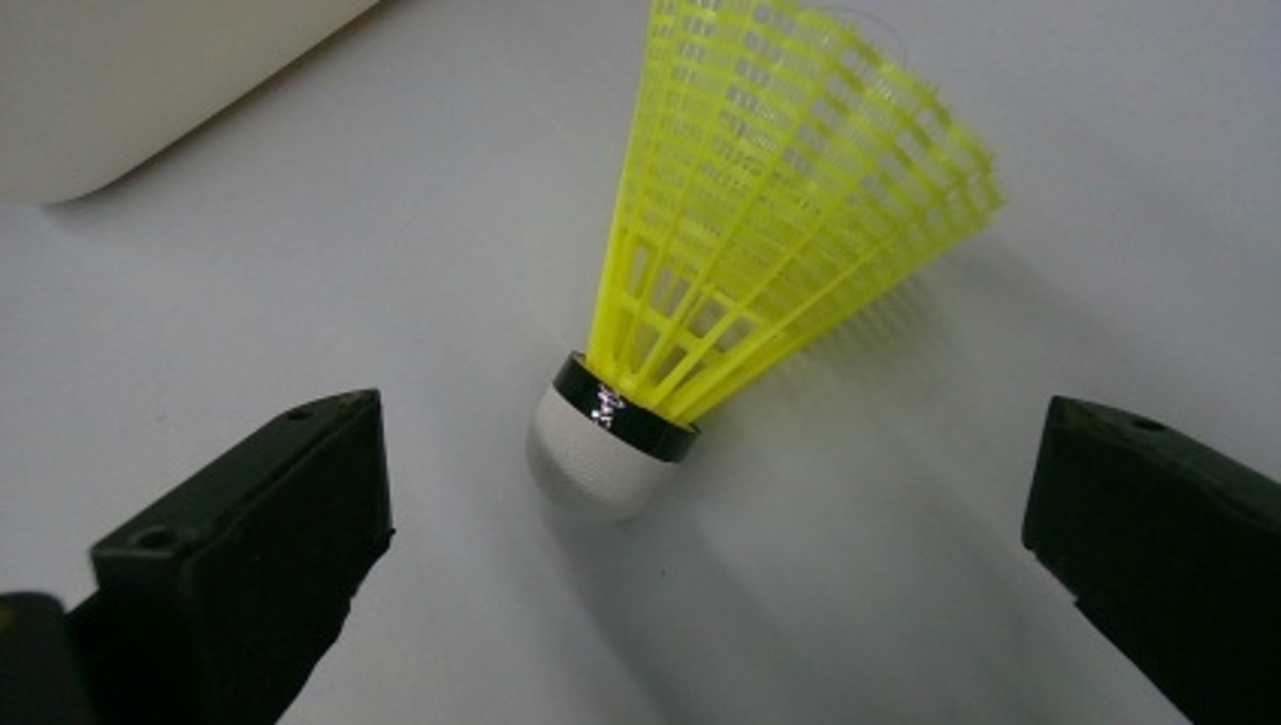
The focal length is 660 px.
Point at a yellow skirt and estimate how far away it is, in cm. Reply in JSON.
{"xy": [787, 212], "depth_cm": 9.1}
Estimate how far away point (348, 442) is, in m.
0.067
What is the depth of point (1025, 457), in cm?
11.4
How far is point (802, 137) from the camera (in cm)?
8.7
